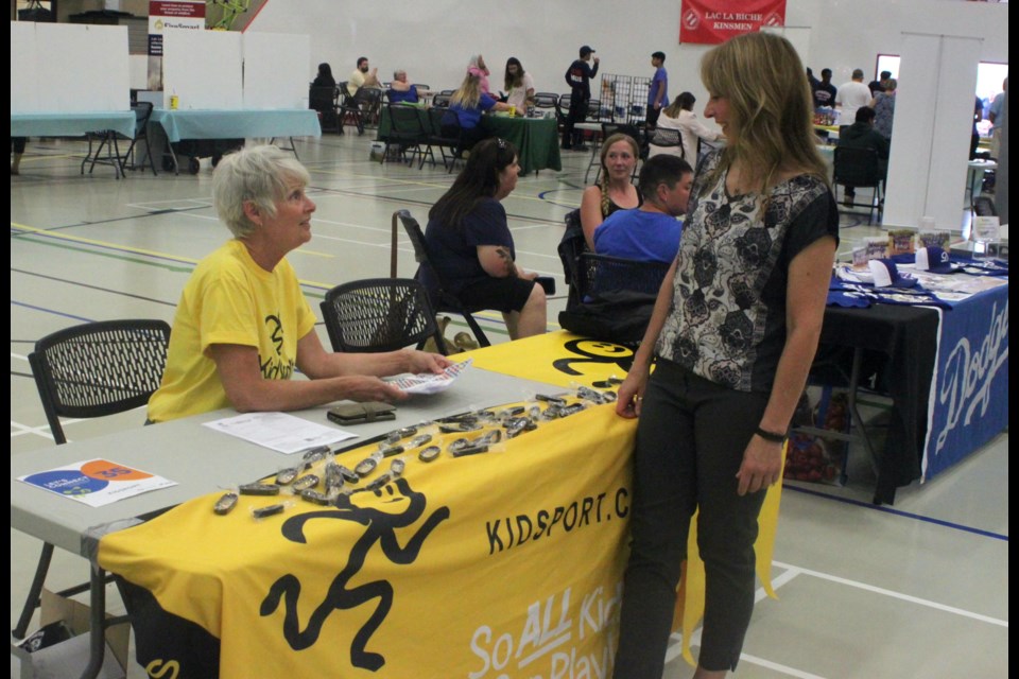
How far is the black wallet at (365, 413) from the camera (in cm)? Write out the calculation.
Endpoints: (327, 416), (394, 409)
True span ≈ 14.3 cm
Span in the image = √((394 − 327)² + (416 − 409)²) = 67 px
Focal length ≈ 1160 px
Distance from the camera = focal length × true span / span in the image = 1160 × 14.3 / 67 = 247.6 cm
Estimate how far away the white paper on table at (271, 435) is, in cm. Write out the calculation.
Endpoints: (205, 423), (357, 435)
True span ≈ 30.5 cm
Span in the image = √((357 − 205)² + (435 − 423)²) = 152 px
Distance from the camera = focal length × true span / span in the image = 1160 × 30.5 / 152 = 232.8 cm
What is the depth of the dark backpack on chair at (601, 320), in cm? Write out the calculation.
Endpoints: (559, 313), (645, 333)
True span ≈ 26.7 cm
Span in the image = √((645 − 559)² + (333 − 313)²) = 88 px
Distance from the camera = focal length × true span / span in the image = 1160 × 26.7 / 88 = 352.0 cm
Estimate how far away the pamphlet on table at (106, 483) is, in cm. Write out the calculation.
Endpoints: (18, 478), (175, 484)
True span ≈ 26.7 cm
Span in the image = √((175 − 18)² + (484 − 478)²) = 157 px
Distance from the camera = focal length × true span / span in the image = 1160 × 26.7 / 157 = 197.3 cm
